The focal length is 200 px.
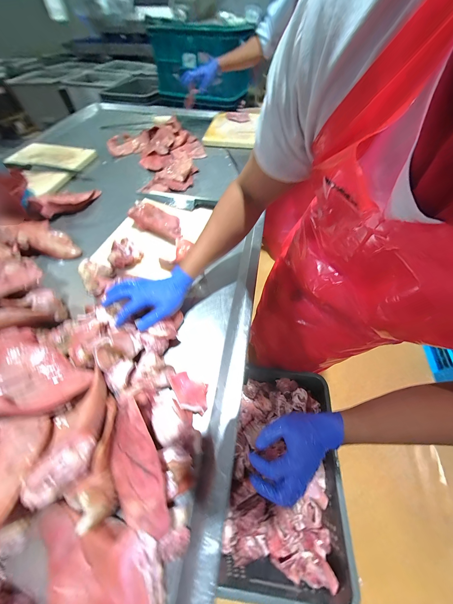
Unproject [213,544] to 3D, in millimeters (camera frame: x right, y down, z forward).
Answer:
(-17, 320, 269)

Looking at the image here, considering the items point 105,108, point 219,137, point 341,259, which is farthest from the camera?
point 105,108

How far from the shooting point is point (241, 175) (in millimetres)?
368

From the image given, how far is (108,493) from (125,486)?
2.6cm

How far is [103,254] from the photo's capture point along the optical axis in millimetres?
588

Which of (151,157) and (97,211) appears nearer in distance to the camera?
(97,211)

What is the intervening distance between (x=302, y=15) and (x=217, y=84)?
1.375 meters

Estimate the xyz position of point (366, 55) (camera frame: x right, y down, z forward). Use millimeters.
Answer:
(103, -180, 149)

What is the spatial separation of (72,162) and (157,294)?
870 mm

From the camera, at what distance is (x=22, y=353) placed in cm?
35.7

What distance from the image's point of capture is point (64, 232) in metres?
0.604

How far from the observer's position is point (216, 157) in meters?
0.926

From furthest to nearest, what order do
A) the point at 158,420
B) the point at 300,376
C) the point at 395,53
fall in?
the point at 300,376, the point at 158,420, the point at 395,53

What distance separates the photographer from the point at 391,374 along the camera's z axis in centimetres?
105.5

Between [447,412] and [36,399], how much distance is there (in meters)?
0.617

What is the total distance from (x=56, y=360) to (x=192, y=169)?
2.666ft

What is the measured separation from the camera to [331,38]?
154mm

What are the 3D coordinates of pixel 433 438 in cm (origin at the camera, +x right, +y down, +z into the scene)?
(28.9, 19.0, 28.6)

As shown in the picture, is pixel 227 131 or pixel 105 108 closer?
pixel 227 131

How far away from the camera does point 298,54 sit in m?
0.177

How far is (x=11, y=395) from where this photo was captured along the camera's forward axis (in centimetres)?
33.4

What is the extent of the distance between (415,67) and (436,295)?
160mm
